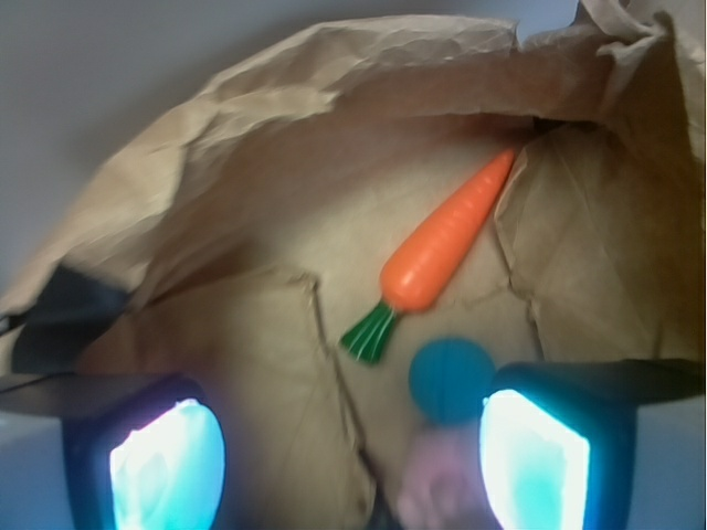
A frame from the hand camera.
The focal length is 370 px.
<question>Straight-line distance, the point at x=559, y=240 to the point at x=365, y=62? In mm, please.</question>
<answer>Best guess: 137mm.</answer>
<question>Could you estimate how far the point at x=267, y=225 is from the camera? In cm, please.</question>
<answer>19.6cm from the camera.</answer>
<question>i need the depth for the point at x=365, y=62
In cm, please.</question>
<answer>It's 11.0cm away.</answer>
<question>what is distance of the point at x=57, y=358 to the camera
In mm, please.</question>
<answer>That's 103mm.</answer>
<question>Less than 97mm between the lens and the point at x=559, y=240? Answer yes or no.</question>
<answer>no</answer>
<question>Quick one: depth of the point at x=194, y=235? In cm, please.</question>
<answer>The depth is 18.8cm.</answer>
